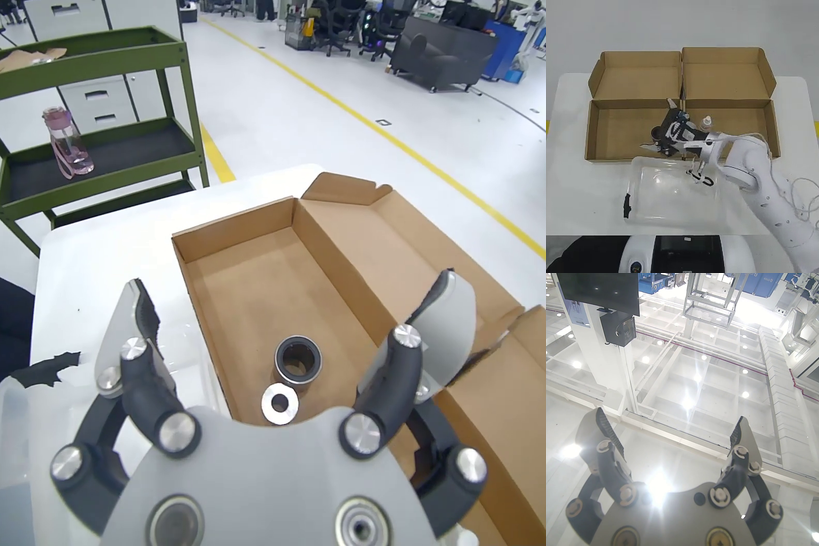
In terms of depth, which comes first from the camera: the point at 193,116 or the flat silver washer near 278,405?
the flat silver washer near 278,405
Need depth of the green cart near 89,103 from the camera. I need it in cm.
144 centimetres
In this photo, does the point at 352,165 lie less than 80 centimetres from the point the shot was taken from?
no
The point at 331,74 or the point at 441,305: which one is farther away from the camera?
the point at 331,74
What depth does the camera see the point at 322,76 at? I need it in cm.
269 centimetres
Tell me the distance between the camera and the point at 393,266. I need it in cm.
38 centimetres
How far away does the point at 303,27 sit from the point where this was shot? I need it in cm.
319 centimetres
